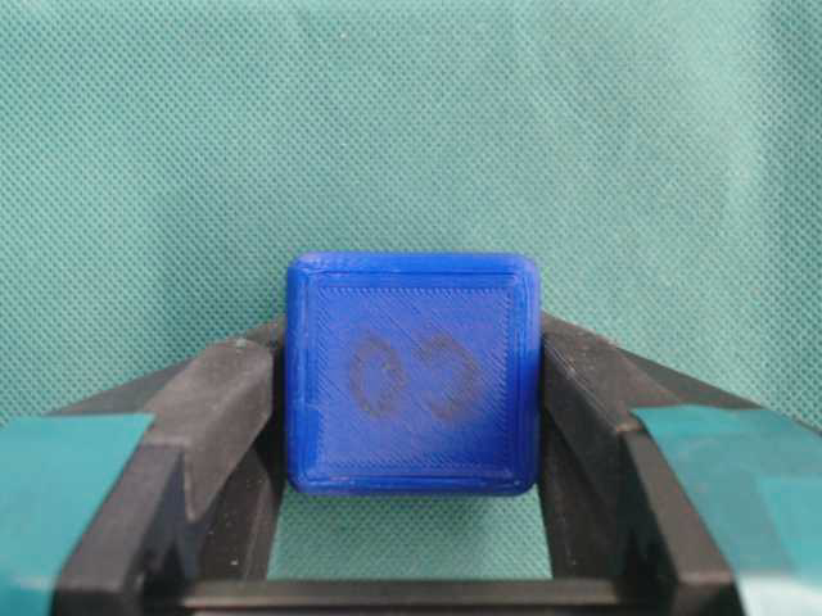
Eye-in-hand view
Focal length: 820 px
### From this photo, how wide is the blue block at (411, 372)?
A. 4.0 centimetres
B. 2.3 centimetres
A.

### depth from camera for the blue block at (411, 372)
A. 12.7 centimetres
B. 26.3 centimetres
A.

